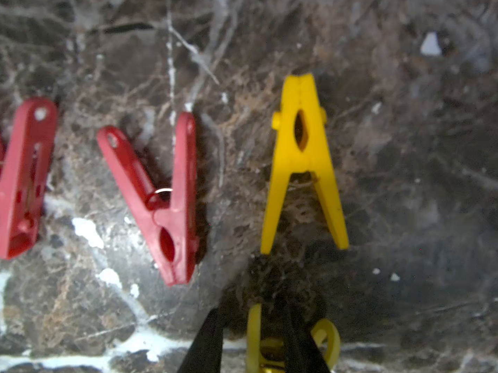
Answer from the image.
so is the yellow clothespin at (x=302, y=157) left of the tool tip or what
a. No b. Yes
a.
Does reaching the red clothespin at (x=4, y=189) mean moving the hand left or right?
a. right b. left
b.
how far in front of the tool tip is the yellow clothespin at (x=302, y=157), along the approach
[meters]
0.006 meters.
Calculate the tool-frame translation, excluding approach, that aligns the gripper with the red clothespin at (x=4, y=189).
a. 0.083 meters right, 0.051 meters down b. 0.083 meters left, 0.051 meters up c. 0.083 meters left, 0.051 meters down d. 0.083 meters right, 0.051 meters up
b.
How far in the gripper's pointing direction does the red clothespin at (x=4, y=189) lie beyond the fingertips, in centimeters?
0.6 centimeters.
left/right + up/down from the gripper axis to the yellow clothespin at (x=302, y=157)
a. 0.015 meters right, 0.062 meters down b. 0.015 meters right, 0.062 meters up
b.
